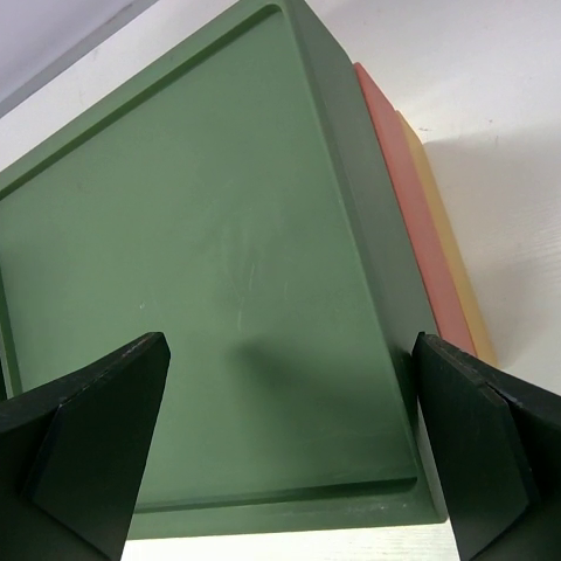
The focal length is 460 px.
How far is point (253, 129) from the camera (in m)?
0.16
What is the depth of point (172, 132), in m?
0.17
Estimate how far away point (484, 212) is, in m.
0.33
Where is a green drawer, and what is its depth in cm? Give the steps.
Pixel: (212, 209)
Endpoints: (166, 54), (250, 530)
Span in the image = sqrt((250 - 166)^2 + (530 - 54)^2) = 483 px
True span: about 17.2 cm
Depth = focal length * true span / span in the image = 460 * 17.2 / 483 = 16.4 cm
